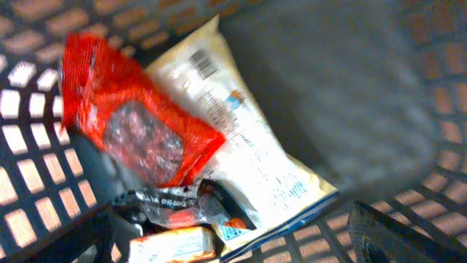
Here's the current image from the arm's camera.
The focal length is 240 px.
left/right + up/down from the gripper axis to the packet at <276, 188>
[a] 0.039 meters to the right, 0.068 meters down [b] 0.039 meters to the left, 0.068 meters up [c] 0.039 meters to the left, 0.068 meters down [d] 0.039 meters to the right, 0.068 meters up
a
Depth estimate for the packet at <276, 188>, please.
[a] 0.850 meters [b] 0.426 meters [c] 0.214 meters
c
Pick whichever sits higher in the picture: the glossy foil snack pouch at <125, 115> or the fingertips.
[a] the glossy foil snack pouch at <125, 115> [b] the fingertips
a
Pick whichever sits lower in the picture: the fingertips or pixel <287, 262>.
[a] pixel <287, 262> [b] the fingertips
a
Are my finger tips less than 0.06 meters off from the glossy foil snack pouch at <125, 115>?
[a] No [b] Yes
a
